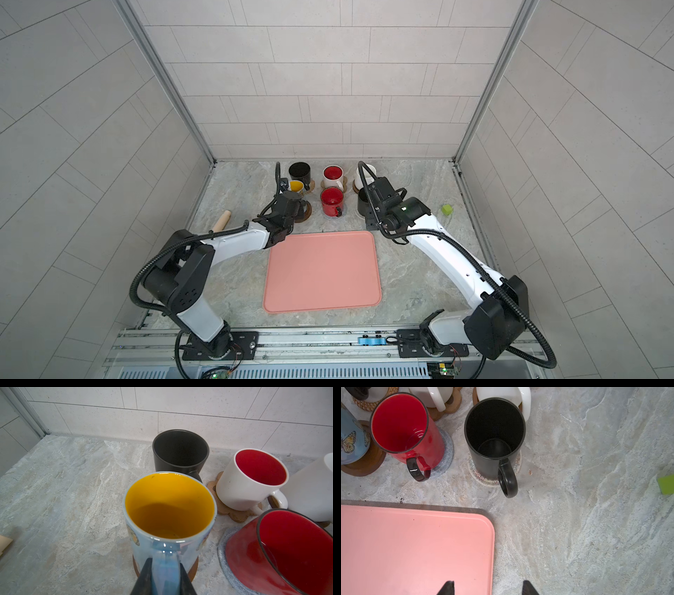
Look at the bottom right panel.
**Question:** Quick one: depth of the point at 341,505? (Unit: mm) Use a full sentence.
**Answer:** The distance between the lens and the point at 341,505 is 244 mm.

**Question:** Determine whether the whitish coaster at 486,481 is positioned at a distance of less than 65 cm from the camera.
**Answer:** yes

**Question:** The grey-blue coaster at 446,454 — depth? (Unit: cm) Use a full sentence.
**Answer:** The depth of the grey-blue coaster at 446,454 is 28.9 cm.

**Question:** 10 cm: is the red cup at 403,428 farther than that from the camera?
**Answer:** yes

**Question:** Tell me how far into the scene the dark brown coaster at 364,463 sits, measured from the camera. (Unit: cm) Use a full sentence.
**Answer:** From where the picture was taken, the dark brown coaster at 364,463 is about 26.7 cm away.

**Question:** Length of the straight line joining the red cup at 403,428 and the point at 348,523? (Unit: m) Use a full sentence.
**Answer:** The actual distance between the red cup at 403,428 and the point at 348,523 is close to 0.208 m.

